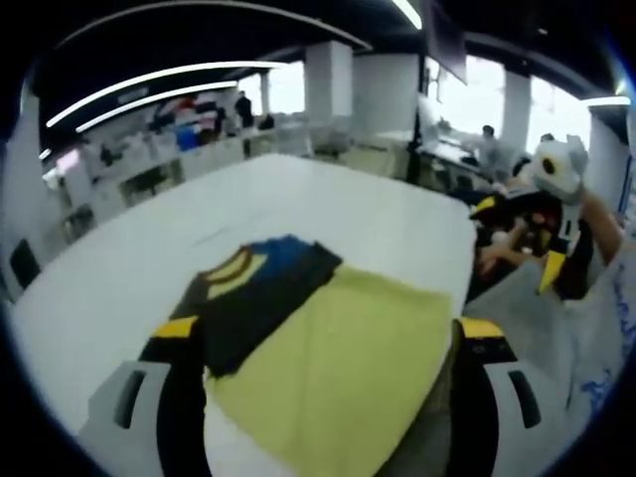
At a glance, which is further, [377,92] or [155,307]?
[377,92]

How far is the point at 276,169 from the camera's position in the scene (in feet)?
3.146

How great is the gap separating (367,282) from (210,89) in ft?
20.621

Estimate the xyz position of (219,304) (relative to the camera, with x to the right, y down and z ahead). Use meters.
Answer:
(-0.183, 0.124, 0.319)

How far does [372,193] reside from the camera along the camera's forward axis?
71.4 cm

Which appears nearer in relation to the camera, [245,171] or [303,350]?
[303,350]

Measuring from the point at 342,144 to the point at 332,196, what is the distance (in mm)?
3093

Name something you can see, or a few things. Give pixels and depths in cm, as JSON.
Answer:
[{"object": "garment", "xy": [257, 298], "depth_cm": 33.8}, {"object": "t-shirt", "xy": [348, 369], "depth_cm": 23.8}]

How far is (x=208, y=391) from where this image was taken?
0.191 meters

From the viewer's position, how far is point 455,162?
680mm

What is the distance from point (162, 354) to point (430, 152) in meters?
0.934

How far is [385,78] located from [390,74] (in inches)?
6.21

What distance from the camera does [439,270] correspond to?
0.393 m

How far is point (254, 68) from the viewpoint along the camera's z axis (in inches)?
163.68

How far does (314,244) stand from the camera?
448 mm

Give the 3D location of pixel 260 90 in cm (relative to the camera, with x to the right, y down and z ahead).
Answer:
(-171.3, -380.0, 454.1)

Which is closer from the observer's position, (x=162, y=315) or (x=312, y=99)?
(x=162, y=315)

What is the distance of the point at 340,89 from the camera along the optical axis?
143.07 inches
